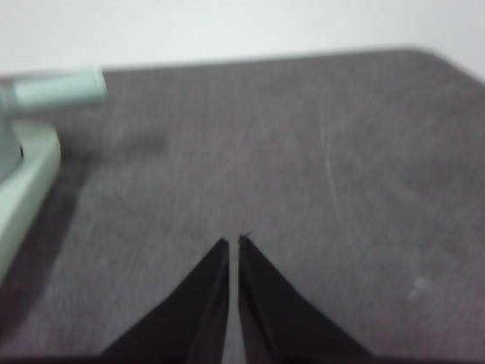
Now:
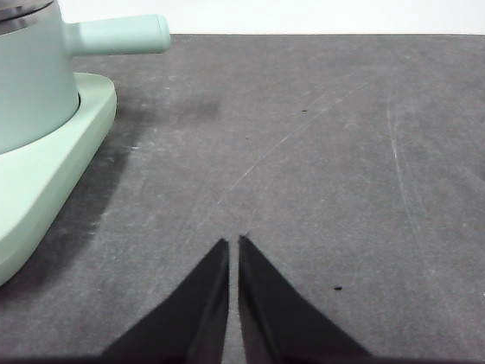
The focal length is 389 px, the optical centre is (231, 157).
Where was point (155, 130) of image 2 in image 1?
[102, 170]
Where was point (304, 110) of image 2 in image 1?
[246, 136]
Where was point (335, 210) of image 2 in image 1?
[277, 230]
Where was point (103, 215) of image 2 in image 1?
[55, 263]
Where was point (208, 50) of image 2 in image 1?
[152, 84]
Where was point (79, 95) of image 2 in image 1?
[20, 147]
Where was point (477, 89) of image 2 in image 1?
[399, 102]
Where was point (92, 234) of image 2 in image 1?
[46, 284]
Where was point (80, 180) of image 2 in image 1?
[30, 229]
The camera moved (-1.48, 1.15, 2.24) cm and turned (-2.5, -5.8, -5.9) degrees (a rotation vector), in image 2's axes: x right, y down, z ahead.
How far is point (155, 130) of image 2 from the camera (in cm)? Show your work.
In image 1: (102, 170)
Lens distortion: small
Without the rotation = (102, 170) rotated by (2.5, 5.8, 5.9) degrees = (145, 142)
Shift in y = 142 − 130 = 12 px
Pixels from centre = 142 − 157 = -15 px
Depth = (focal length × move down − pixels from centre × move ahead) ÷ shift = (389 × 1.15 − (-15) × 2.24) ÷ 12 = (447.35 − (-33.6)) ÷ 12 = 480.95 ÷ 12 = 40.1 cm
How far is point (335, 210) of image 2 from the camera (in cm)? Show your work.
In image 1: (277, 230)
Lens distortion: small
Without the rotation = (277, 230) rotated by (2.5, 5.8, 5.9) degrees = (310, 220)
Shift in x = 310 − 335 = -25 px
Pixels from centre = 310 − 231 = 79 px
Depth = (focal length × move right − pixels from centre × move ahead) ÷ shift = (389 × (-1.48) − 79 × 2.24) ÷ (-25) = (-575.72 − 176.96) ÷ (-25) = -752.68 ÷ (-25) = 30.1 cm
